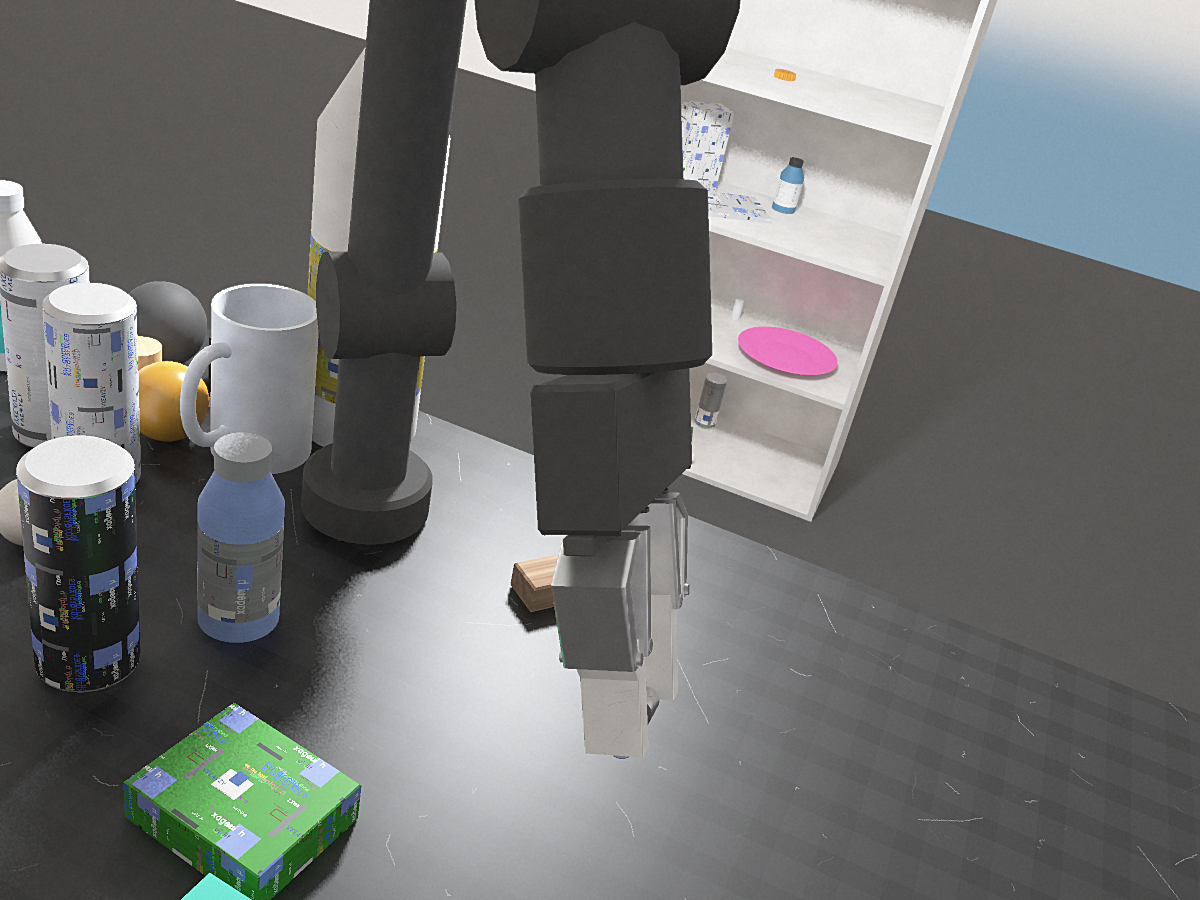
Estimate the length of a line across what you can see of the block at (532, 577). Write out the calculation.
Real size ~ 3.4 cm
Edges: (530, 611), (534, 559)
Size in the image = sqrt((534 - 530)**2 + (611 - 559)**2) = 52 px
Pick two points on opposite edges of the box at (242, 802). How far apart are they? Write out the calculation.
Real size ~ 9.0 cm
Edges: (166, 752), (318, 853)
Size in the image = sqrt((318 - 166)**2 + (853 - 752)**2) = 182 px
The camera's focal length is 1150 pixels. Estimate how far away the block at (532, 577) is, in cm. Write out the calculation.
Depth = focal length * real size / size in the image = 1150 * 3.4 / 52 = 75.2 cm
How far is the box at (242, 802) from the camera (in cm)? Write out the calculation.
Depth = focal length * real size / size in the image = 1150 * 9.0 / 182 = 56.9 cm
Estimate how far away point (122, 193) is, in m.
3.42
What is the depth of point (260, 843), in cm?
52.7
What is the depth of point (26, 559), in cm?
57.6
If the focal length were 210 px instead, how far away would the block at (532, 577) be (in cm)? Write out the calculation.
Depth = focal length * real size / size in the image = 210 * 3.4 / 52 = 13.7 cm
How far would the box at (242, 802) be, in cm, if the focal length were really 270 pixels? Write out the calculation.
Depth = focal length * real size / size in the image = 270 * 9.0 / 182 = 13.4 cm
